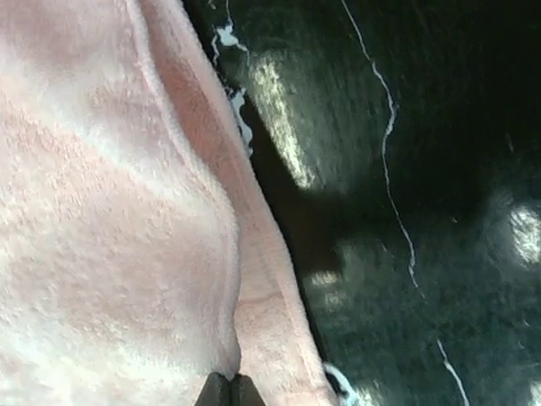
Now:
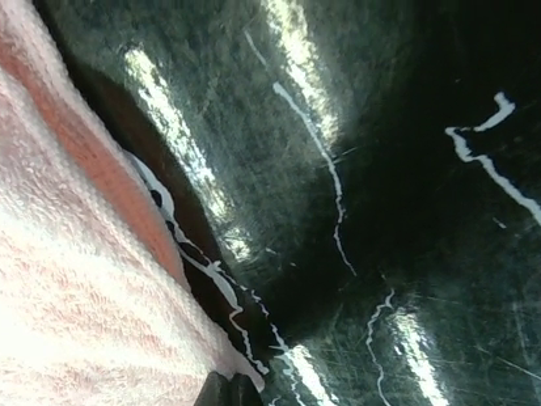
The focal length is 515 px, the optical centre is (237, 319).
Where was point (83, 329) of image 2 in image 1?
out of view
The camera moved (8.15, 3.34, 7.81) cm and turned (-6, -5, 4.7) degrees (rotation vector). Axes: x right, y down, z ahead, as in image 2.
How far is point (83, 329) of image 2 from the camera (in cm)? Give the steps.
Same point in image 1: out of view, so can't triangulate
Depth ≈ 16.0 cm
